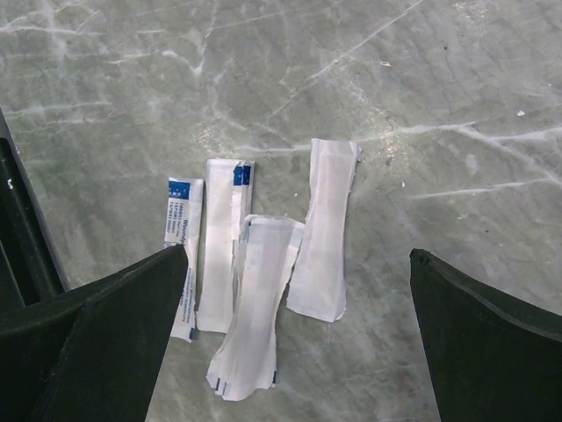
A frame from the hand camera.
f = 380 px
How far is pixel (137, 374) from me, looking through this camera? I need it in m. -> 0.114m
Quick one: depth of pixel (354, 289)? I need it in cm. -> 17.7cm
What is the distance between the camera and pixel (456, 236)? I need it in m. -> 0.164m
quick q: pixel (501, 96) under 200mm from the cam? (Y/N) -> Y
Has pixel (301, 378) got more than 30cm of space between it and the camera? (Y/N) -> N
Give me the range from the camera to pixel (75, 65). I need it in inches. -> 8.5in
